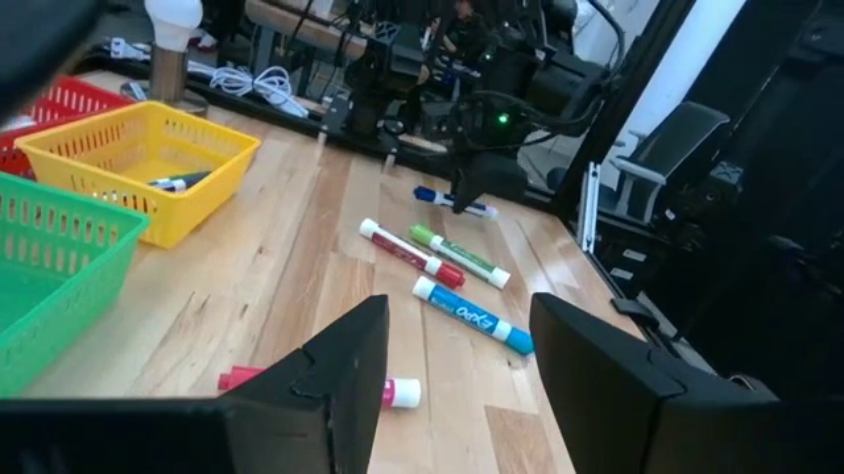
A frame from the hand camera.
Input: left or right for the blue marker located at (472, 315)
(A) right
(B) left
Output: A
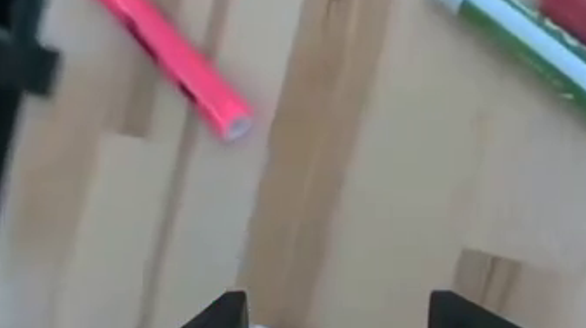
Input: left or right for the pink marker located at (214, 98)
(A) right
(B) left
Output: B
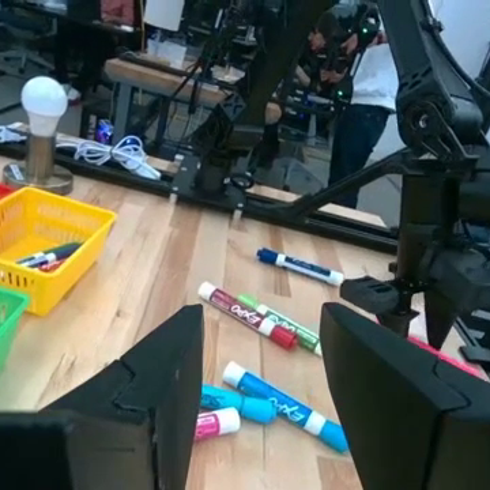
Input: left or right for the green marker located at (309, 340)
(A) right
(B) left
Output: A
